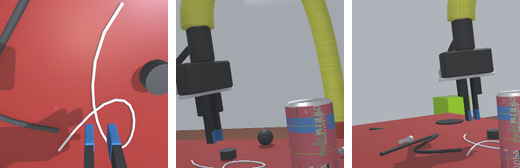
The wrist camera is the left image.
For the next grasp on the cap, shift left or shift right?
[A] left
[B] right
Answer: [B] right
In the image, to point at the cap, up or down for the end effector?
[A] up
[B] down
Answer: [A] up
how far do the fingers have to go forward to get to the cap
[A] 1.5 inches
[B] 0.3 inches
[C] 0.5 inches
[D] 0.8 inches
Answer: [A] 1.5 inches
